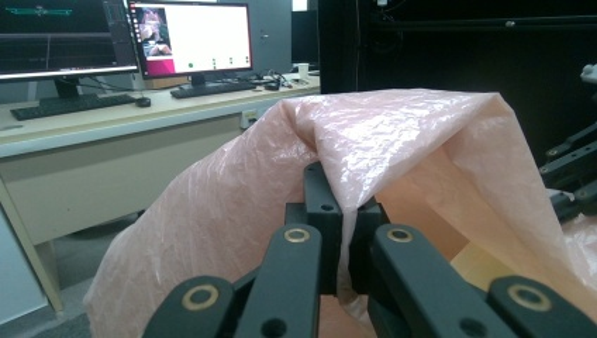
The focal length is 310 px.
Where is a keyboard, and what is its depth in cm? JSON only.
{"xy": [52, 107], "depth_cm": 121.6}
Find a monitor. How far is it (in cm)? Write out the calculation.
Location: (192, 34)
Edge pixels: (136, 41), (249, 45)
Apparent size = sqrt((249 - 136)**2 + (45 - 41)**2) = 113 px
Real size ~ 59.2 cm
Depth = focal length * real size / apparent size = 310 * 59.2 / 113 = 162.4 cm
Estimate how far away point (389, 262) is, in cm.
6.5
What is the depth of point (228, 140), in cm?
148.1
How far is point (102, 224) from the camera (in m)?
1.757
